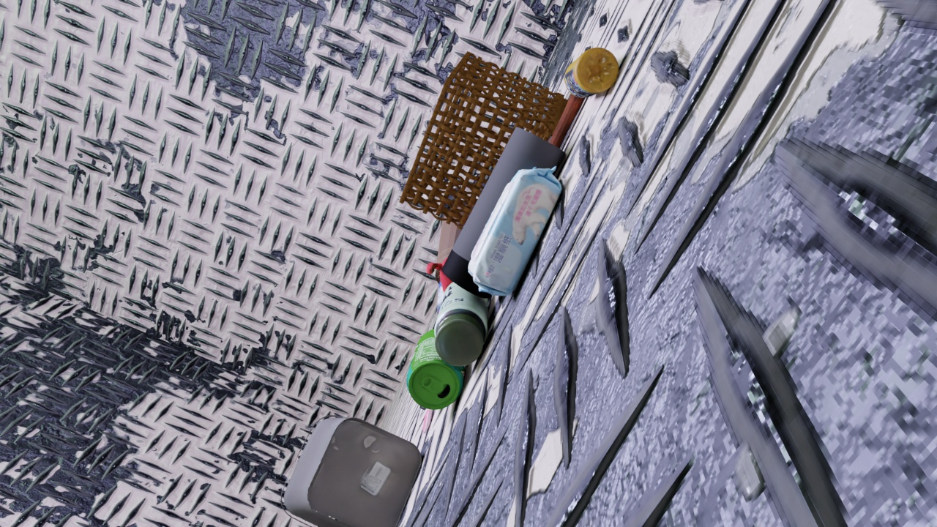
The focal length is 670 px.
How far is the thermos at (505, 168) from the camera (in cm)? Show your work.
Edges: (541, 139), (461, 288)
Actual size parallel to the image plane ~ 24.9 cm
Apparent size = sqrt((541 - 461)**2 + (288 - 139)**2) = 169 px
Distance from the camera = focal length * actual size / apparent size = 670 * 24.9 / 169 = 98.7 cm
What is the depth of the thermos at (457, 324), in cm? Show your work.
Edges: (469, 291), (451, 365)
Actual size parallel to the image plane ~ 11.3 cm
Apparent size = sqrt((469 - 451)**2 + (365 - 291)**2) = 76 px
Distance from the camera = focal length * actual size / apparent size = 670 * 11.3 / 76 = 99.6 cm
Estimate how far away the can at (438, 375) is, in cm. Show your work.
Edges: (433, 330), (433, 410)
Actual size parallel to the image plane ~ 12.2 cm
Apparent size = 410 - 330 = 80 px
Distance from the camera = focal length * actual size / apparent size = 670 * 12.2 / 80 = 102.2 cm
